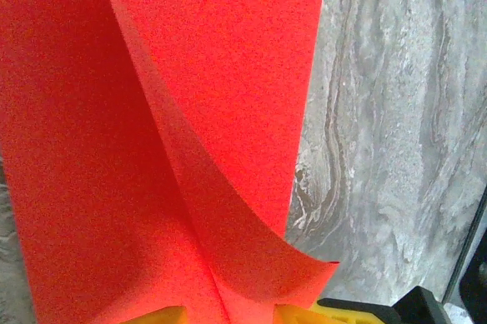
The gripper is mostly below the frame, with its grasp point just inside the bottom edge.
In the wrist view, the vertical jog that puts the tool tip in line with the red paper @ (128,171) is 4.1cm up.
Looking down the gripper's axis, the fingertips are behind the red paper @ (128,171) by 1.2cm.
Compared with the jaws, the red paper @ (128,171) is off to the left.
